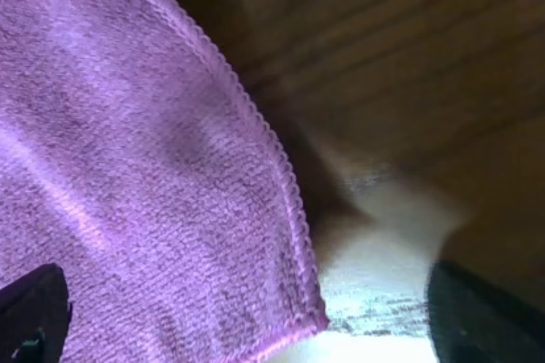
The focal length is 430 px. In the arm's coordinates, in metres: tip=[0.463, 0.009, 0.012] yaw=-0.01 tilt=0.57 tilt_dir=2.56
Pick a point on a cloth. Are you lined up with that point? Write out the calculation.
Cloth: at (65, 144)
Going straight down, the gripper lands at: (266, 273)
Error right in the picture ≈ -0.061 m
Error up in the picture ≈ 0.029 m
Picture right, in the arm's axes = (cos(yaw), sin(yaw)) = (cos(-0.01), sin(-0.01)) = (1.000, -0.010)
Picture up, in the arm's axes = (-sin(yaw), cos(yaw)) = (0.010, 1.000)
Move = error right × picture right + error up × picture up = -0.061 × (1.000, -0.010) + 0.029 × (0.010, 1.000) = (-0.061, 0.030) m
New position = tip + move = (0.463, 0.009) + (-0.061, 0.030) = (0.402, 0.039) m
Length of the move = √((-0.061)² + 0.030²) = 0.068 m
Lined up (within 0.02 m)? 0.068 ≥ 0.02, so no
